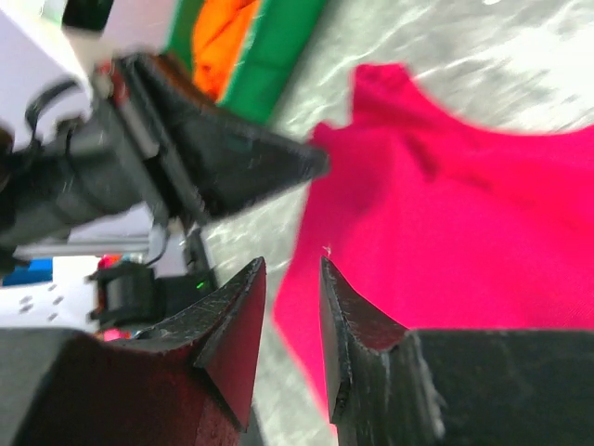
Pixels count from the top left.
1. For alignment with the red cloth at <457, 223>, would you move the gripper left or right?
Confirmed: right.
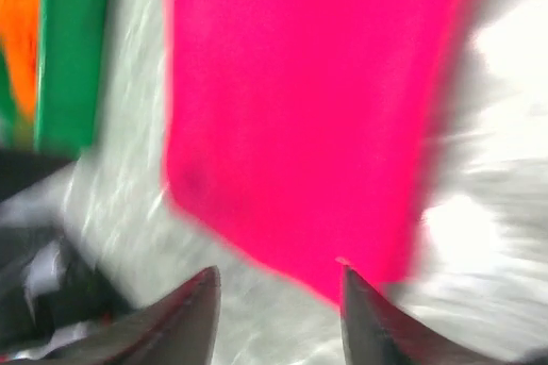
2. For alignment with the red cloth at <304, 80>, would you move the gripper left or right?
Confirmed: right.
